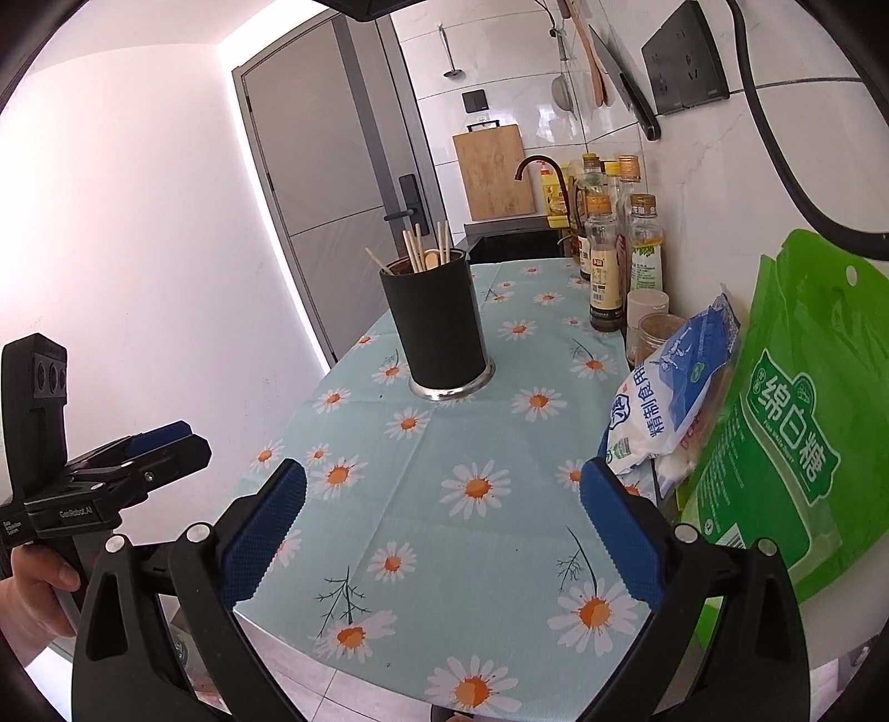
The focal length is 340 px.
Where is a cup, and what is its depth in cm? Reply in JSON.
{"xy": [433, 306], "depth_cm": 36.8}
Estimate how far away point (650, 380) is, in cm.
26.3
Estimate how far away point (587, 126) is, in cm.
81.3
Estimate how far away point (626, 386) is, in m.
0.29
